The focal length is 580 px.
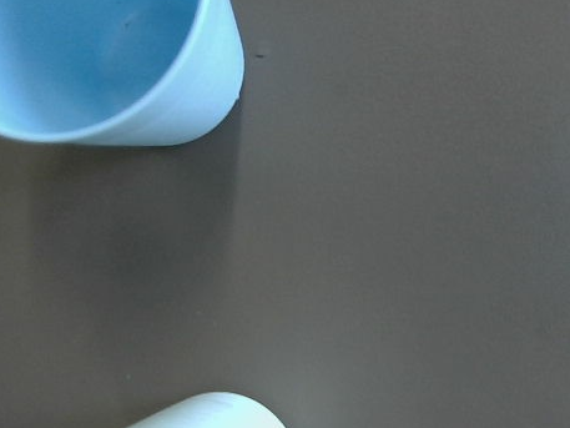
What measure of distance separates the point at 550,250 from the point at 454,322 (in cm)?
4.2

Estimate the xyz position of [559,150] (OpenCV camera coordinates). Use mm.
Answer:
(96, -22, 198)

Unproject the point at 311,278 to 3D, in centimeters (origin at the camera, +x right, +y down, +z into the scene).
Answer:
(1.0, 2.4, 21.0)

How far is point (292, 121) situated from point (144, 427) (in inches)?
4.49

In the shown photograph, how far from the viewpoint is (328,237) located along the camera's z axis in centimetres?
20.9

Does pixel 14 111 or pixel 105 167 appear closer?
pixel 14 111

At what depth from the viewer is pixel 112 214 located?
0.221 m

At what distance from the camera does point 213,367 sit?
0.702 feet

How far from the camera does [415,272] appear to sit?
20.4 centimetres

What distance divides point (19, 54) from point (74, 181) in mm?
58

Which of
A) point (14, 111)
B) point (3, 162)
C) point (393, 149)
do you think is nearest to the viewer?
point (14, 111)

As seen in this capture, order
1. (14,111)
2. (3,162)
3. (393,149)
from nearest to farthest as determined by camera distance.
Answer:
(14,111)
(393,149)
(3,162)

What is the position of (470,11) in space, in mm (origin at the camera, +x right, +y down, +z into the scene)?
(66, -72, 204)

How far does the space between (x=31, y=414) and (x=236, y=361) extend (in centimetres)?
8.2

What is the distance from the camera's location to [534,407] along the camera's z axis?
197 mm

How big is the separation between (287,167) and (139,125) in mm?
79

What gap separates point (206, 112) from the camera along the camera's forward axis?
0.185 m

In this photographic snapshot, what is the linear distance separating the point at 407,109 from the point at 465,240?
51 millimetres

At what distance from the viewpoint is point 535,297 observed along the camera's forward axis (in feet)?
0.649

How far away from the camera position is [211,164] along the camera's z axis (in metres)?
0.216

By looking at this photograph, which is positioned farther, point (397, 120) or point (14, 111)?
point (397, 120)

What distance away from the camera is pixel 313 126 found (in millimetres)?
211

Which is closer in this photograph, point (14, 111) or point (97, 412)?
point (14, 111)
